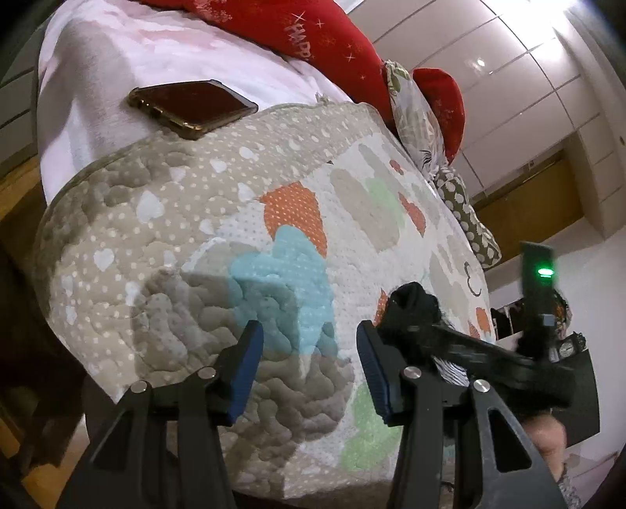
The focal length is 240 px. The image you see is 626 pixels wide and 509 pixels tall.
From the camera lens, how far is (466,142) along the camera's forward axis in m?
1.63

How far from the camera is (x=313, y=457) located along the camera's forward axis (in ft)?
0.41

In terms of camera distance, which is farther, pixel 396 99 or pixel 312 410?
pixel 396 99

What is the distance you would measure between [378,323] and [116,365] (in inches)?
7.98

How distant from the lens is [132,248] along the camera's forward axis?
0.319ft

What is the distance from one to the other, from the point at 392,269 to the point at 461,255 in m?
0.43

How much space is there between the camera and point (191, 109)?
0.15 m

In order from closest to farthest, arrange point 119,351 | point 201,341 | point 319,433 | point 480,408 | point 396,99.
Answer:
1. point 480,408
2. point 119,351
3. point 201,341
4. point 319,433
5. point 396,99

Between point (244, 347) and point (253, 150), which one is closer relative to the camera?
point (244, 347)

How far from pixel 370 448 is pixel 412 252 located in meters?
0.27

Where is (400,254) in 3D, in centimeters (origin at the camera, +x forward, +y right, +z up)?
(30.4, 11.9, 1.2)

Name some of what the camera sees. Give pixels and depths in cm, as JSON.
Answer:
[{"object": "pants", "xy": [411, 309], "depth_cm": 20.1}, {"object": "phone", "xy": [192, 105], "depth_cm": 15.0}]

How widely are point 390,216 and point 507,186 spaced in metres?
2.89

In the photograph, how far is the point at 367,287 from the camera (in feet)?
0.72

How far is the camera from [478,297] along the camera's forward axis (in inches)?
21.12

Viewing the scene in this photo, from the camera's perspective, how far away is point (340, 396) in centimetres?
15.2

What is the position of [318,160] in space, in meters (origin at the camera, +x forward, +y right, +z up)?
(0.271, 0.010, 0.123)

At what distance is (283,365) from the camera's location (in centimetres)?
13.6
